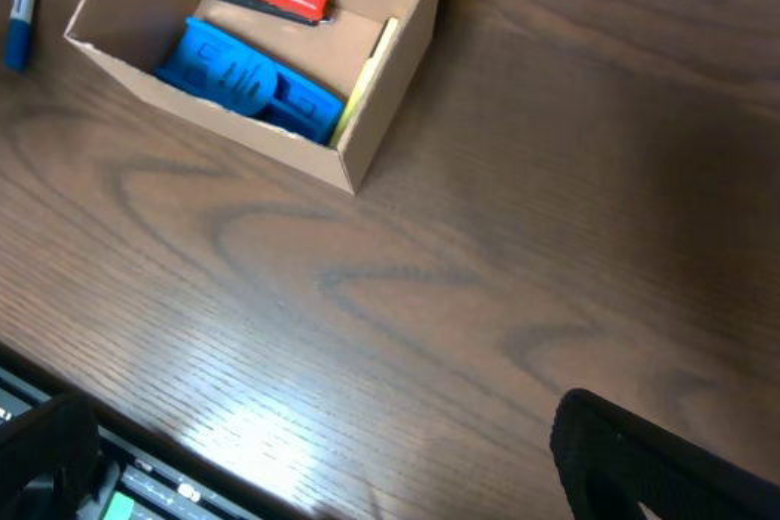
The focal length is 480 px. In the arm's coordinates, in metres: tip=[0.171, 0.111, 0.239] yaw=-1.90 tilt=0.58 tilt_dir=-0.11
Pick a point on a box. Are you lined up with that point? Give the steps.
Box: pixel (125, 30)
Spot straight below the gripper: (373, 349)
Gap right in the image ≈ -0.169 m
Gap up in the image ≈ 0.220 m
Image right, in the arm's axes = (cos(yaw), sin(yaw)) = (cos(-1.90), sin(-1.90)) = (-0.323, -0.946)
Image up, in the arm's axes = (-sin(yaw), cos(yaw)) = (0.946, -0.323)
Move = gap right · image right + gap up · image up = -0.169 · (-0.323, -0.946) + 0.220 · (0.946, -0.323) = (0.263, 0.089) m
New position = tip + move = (0.171, 0.111) + (0.263, 0.089) = (0.434, 0.200) m
Length of the move = √(0.263² + 0.089²) = 0.278 m
Lined up (within 0.02 m)? 0.278 ≥ 0.02, so no
